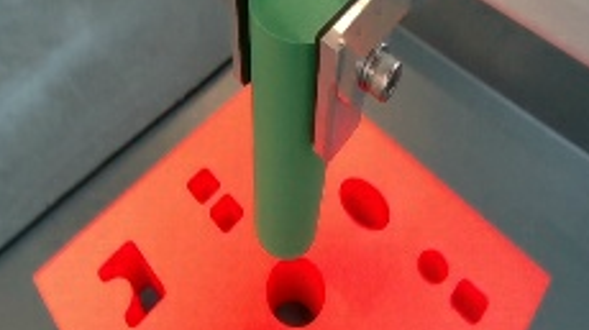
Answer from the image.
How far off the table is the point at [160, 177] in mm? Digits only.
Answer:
49
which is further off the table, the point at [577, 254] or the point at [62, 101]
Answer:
point at [62, 101]
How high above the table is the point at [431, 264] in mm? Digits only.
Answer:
41
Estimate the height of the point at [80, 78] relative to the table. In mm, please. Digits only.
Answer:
43
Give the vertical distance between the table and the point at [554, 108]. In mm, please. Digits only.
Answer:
16
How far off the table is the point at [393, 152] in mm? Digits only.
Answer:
49
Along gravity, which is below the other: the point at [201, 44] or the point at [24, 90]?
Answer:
point at [201, 44]
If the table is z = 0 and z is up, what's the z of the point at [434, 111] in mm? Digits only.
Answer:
0
